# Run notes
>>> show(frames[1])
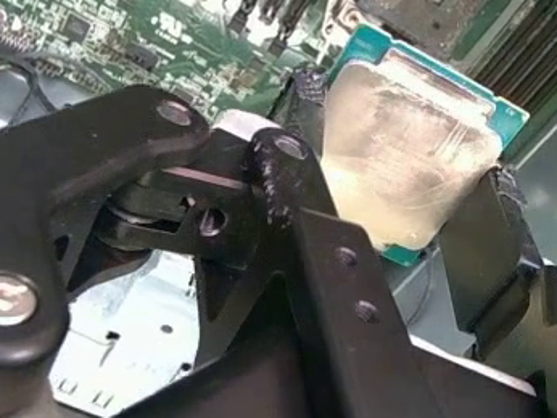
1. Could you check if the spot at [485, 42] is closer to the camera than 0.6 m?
yep
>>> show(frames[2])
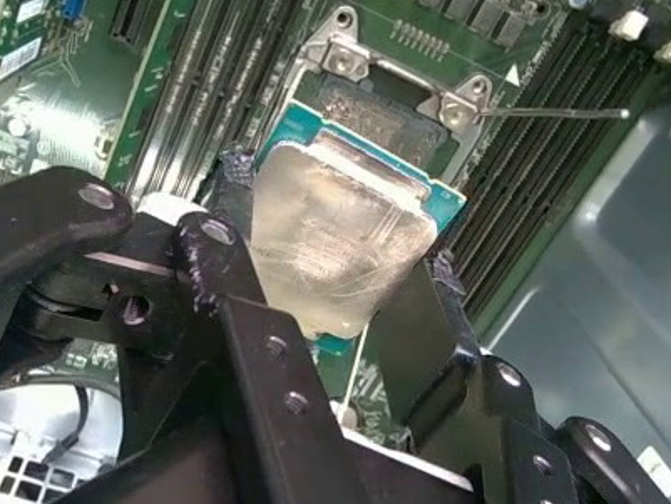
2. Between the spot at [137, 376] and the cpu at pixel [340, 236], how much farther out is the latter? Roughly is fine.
0.04 m
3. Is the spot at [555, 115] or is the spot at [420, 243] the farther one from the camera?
the spot at [555, 115]
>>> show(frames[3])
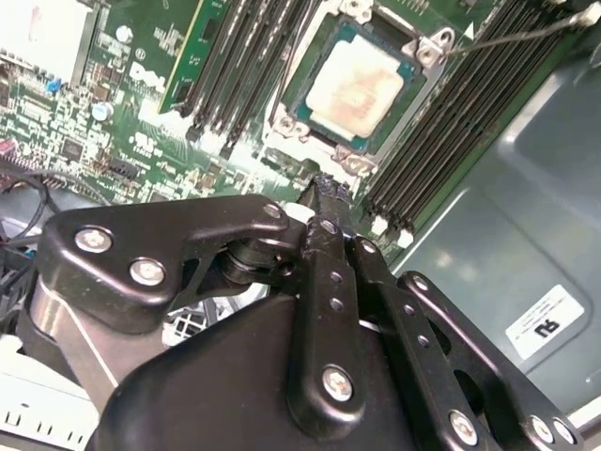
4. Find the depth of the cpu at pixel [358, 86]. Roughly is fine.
0.20 m
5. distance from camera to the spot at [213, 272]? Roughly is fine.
0.11 m
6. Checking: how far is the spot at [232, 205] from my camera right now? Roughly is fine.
0.11 m
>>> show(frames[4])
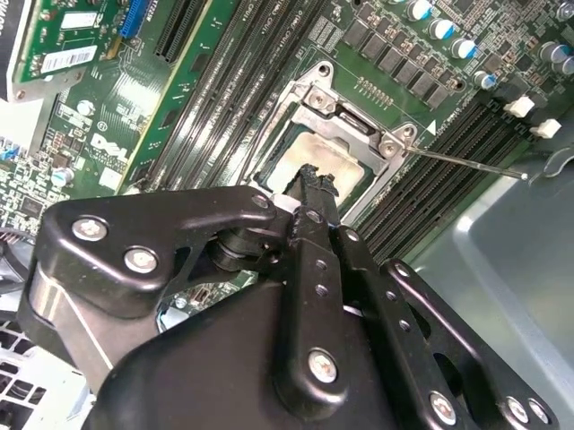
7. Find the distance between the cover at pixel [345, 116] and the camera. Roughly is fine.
0.18 m
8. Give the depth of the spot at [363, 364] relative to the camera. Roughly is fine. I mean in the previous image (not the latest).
0.07 m
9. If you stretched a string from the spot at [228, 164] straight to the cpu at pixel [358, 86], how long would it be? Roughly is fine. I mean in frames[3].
0.09 m
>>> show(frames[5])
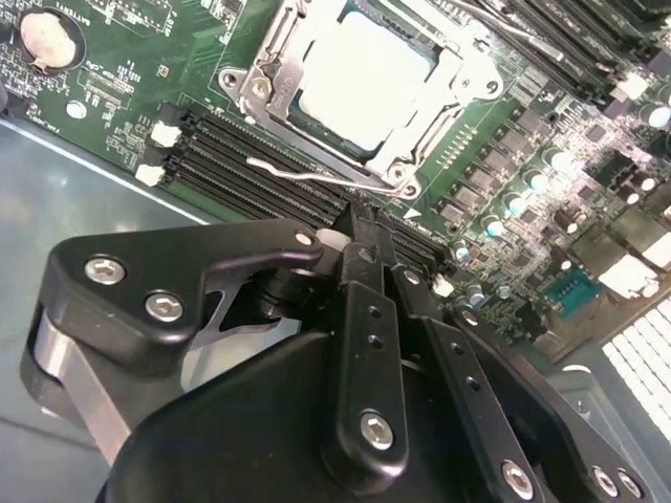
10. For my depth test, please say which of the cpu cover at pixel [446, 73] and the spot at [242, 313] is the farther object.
the cpu cover at pixel [446, 73]
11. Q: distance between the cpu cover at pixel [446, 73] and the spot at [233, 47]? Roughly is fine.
0.09 m
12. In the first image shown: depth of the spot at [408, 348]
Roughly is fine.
0.08 m
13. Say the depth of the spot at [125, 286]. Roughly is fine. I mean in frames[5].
0.07 m
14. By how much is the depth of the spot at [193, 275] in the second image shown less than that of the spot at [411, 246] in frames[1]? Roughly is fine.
0.06 m
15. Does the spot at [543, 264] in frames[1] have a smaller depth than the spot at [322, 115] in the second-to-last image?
yep
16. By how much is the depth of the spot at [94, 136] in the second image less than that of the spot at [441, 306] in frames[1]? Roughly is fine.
0.09 m
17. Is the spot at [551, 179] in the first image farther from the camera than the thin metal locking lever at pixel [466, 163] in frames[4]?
yep
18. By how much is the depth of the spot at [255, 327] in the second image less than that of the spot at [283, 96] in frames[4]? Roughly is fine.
0.09 m
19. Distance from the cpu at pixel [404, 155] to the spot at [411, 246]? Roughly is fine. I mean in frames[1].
0.03 m
